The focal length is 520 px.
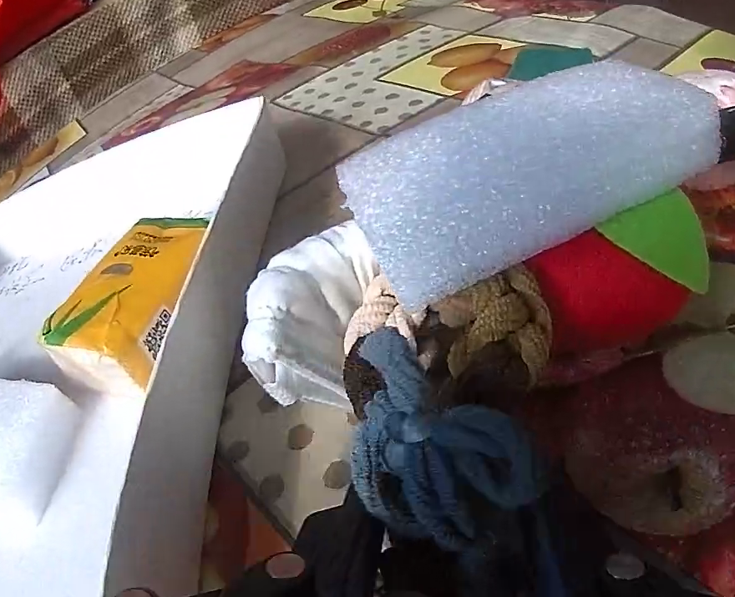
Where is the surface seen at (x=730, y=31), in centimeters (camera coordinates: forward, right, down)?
(37.7, 35.1, -29.0)

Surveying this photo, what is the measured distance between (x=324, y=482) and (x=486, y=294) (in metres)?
0.068

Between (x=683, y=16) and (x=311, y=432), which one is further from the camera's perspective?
(x=683, y=16)

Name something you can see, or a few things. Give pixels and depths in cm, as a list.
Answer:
- white cloth (307, 321): 12.4 cm
- long white foam block (524, 179): 9.8 cm
- white box (190, 338): 14.3 cm
- yellow tissue pack (124, 305): 16.4 cm

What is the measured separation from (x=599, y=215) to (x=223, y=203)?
12.7 cm

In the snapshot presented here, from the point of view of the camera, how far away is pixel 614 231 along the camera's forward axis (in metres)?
0.102

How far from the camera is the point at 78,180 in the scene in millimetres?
274

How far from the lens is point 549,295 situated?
11.4 centimetres

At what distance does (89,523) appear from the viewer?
0.138 m

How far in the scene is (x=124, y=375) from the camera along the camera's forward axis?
155mm

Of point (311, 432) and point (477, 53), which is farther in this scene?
point (477, 53)

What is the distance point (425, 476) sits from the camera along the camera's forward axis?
8.6 centimetres

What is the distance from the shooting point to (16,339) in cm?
22.9

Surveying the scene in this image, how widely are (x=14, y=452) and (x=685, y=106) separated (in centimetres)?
22.2

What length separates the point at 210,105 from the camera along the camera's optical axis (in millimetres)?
384

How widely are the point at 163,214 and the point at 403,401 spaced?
223 mm

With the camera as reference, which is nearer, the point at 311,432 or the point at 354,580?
the point at 354,580

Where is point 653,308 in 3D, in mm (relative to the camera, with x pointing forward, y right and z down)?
(113, 70, 1)
